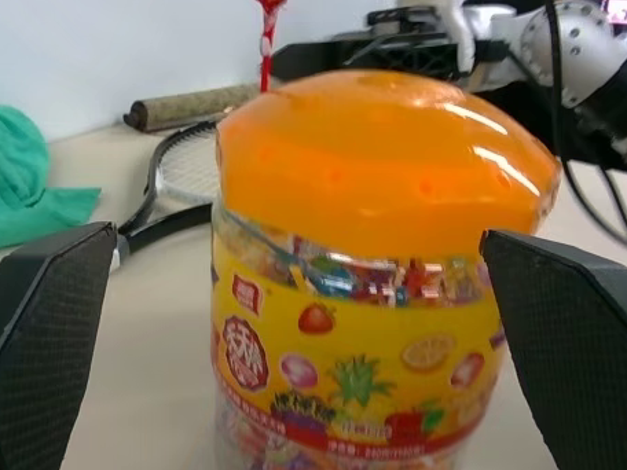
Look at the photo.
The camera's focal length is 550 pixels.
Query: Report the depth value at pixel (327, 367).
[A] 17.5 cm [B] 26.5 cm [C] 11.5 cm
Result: [A] 17.5 cm
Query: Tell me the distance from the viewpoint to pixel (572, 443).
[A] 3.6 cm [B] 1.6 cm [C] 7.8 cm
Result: [C] 7.8 cm
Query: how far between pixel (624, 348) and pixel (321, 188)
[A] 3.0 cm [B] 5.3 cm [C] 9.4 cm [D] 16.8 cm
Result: [C] 9.4 cm
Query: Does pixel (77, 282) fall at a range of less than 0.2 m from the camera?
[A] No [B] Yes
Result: [B] Yes
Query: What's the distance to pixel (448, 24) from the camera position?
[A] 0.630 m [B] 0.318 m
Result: [B] 0.318 m
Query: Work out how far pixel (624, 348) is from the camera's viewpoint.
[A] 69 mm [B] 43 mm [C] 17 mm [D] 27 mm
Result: [A] 69 mm
